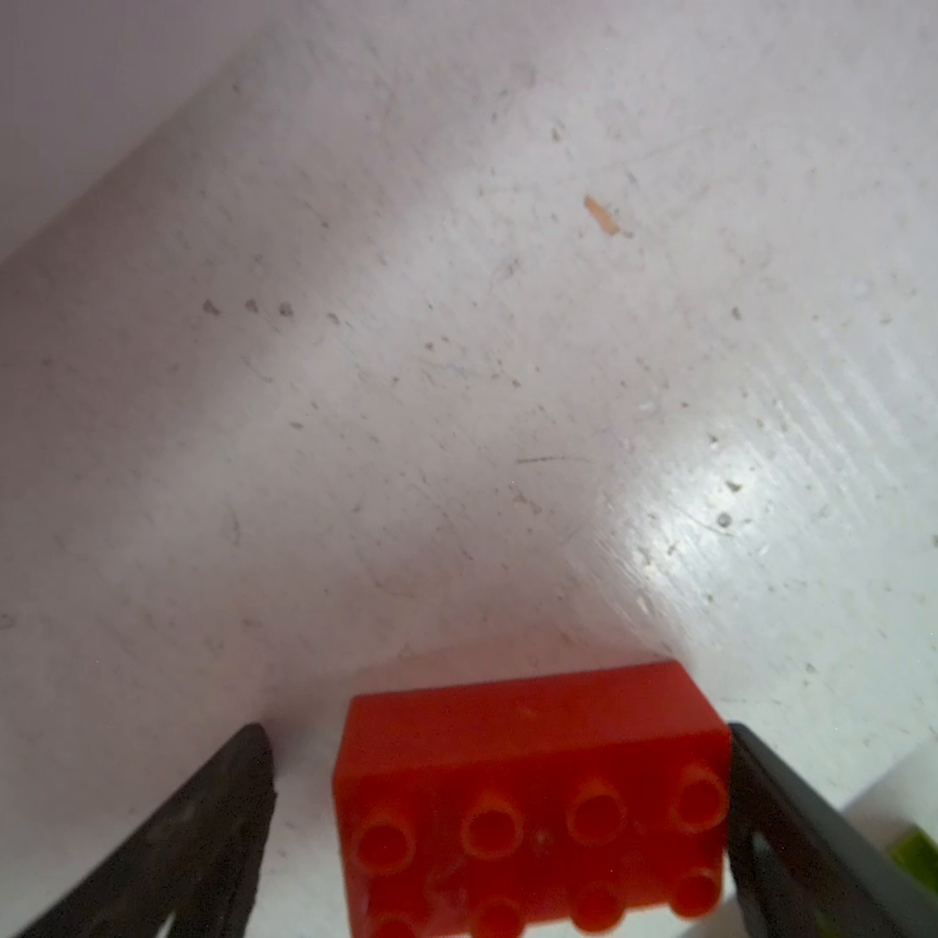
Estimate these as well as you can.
<question>What is the depth value of the red lego at column 533, row 799? Give it in mm.</question>
<answer>I'd say 81 millimetres.</answer>
<question>How far do the fingertips need to slide left or right to match up with the red lego at column 533, row 799? Give it in mm.</question>
<answer>Should be 7 millimetres right.</answer>
